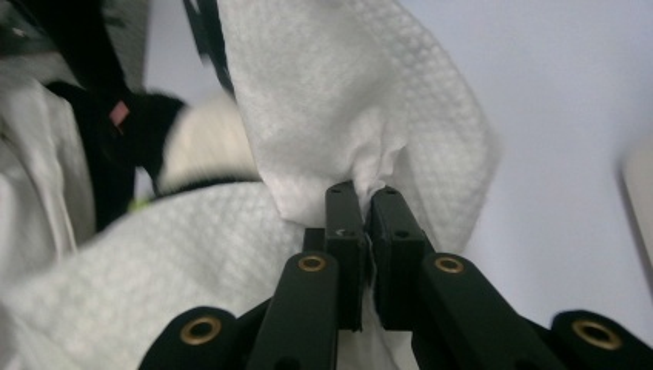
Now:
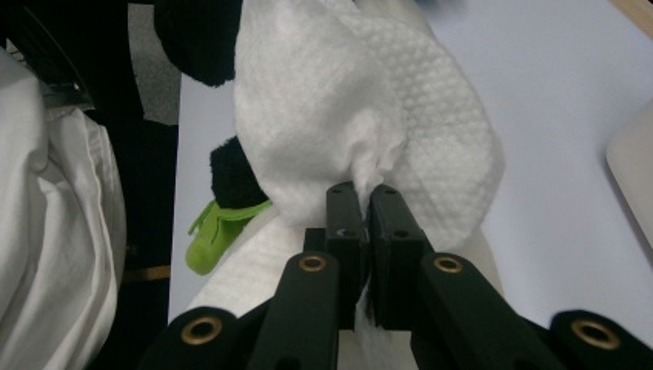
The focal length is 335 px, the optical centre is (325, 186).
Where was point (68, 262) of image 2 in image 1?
[24, 260]
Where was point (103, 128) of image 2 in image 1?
[66, 103]
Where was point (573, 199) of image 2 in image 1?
[577, 217]
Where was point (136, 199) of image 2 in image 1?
[105, 182]
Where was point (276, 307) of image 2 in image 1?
on the gripper
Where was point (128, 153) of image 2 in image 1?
[96, 130]
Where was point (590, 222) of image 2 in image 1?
[592, 245]
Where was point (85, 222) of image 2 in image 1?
[44, 214]
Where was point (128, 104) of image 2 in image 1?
[104, 65]
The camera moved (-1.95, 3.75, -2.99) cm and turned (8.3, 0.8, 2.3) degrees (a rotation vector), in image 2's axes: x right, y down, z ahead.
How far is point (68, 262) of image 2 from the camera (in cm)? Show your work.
Same point in image 1: (24, 260)
Lens distortion: small
Without the rotation = (24, 260) rotated by (-8.3, -0.8, -2.3) degrees = (5, 327)
Disparity in y = 327 - 262 = 65 px
Pixels from centre = 327 - 186 = 141 px
Depth = (focal length * move down - pixels from centre * move ahead) / disparity = (335 * 3.75 - 141 * (-2.99)) / 65 = (1256.25 - (-421.59)) / 65 = 1677.84 / 65 = 25.8 cm
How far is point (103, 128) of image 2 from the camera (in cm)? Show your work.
Same point in image 1: (66, 103)
Lens distortion: small
Without the rotation = (66, 103) rotated by (-8.3, -0.8, -2.3) degrees = (62, 163)
Disparity in x = 62 - 103 = -41 px
Pixels from centre = 62 - 325 = -263 px
Depth = (focal length * move right - pixels from centre * move ahead) / disparity = (335 * (-1.95) - (-263) * (-2.99)) / (-41) = (-653.25 - 786.37) / (-41) = -1439.62 / (-41) = 35.1 cm
